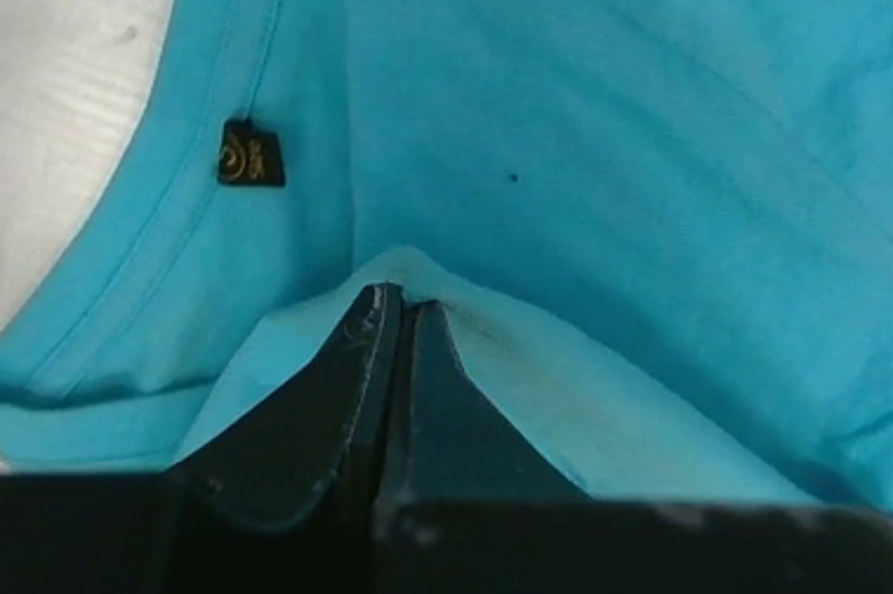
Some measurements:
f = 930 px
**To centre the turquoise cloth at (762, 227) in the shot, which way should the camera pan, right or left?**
right

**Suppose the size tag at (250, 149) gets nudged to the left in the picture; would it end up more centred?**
no

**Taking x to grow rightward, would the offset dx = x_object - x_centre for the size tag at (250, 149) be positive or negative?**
negative

